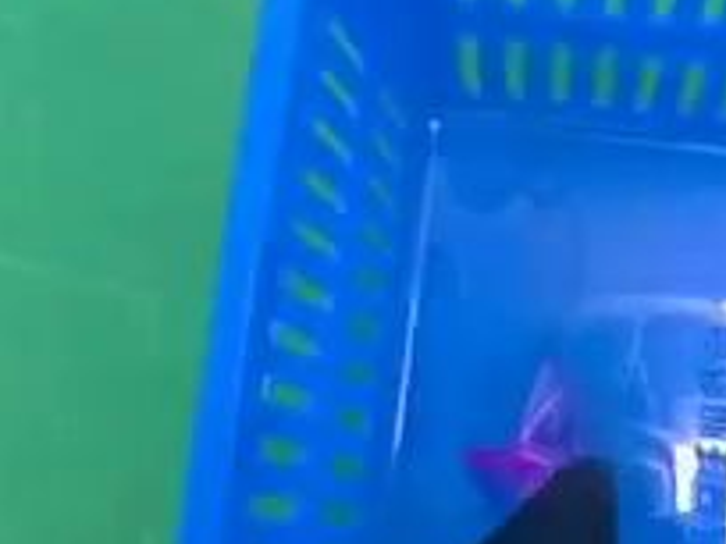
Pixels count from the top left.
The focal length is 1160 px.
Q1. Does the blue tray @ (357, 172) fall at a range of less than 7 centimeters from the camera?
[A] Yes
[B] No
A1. [B] No

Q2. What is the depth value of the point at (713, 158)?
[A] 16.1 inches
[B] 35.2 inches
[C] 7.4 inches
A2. [C] 7.4 inches

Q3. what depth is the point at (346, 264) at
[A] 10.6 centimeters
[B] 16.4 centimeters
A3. [B] 16.4 centimeters

